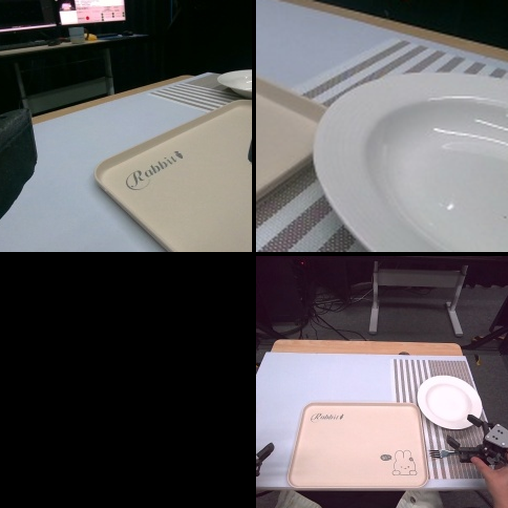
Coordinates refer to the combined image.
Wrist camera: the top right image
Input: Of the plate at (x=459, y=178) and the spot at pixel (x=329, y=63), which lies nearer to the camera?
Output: The plate at (x=459, y=178).
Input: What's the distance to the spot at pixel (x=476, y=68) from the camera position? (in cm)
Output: ~41.7 centimetres.
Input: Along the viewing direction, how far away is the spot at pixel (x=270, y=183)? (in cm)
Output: ~20.5 centimetres.
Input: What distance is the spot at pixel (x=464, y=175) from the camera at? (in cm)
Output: ~24.4 centimetres.
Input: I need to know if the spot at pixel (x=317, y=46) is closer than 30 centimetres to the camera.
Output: No.
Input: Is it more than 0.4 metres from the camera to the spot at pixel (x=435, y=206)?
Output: No.
